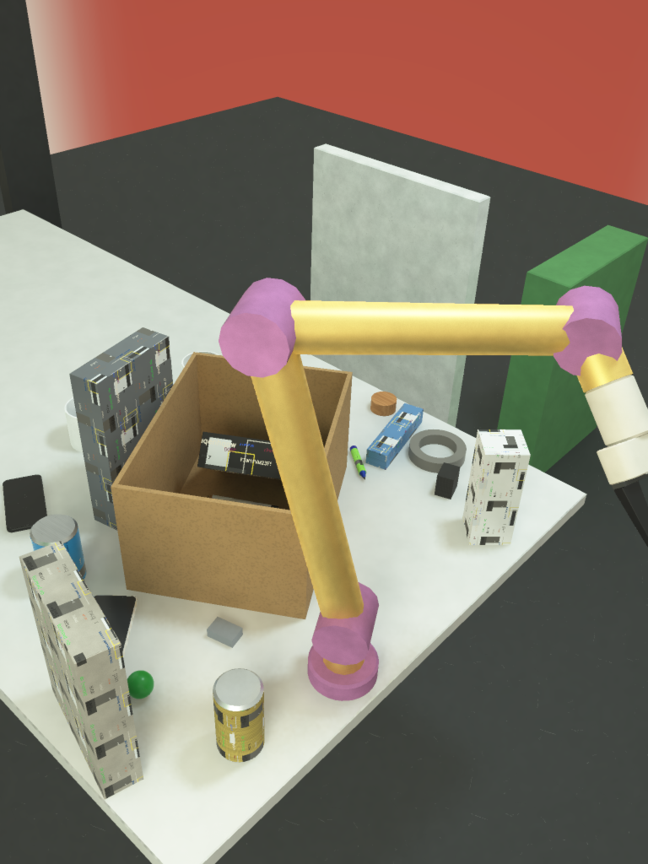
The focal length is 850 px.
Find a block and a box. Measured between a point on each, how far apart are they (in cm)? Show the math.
Block: at (224, 632), depth: about 130.3 cm
Box: at (394, 436), depth: about 169.3 cm
Difference in the image plane: about 41.9 cm
Depth difference = 169.3 - 130.3 = 39.0 cm
Straight-line distance = sqrt(difference in the image plane^2 + depth difference^2) = sqrt(41.9^2 + 39.0^2) = 57.2 cm
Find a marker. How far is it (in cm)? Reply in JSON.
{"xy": [358, 461], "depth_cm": 165.8}
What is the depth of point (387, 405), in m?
1.80
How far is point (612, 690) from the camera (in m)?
2.35
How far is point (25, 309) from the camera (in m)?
2.14
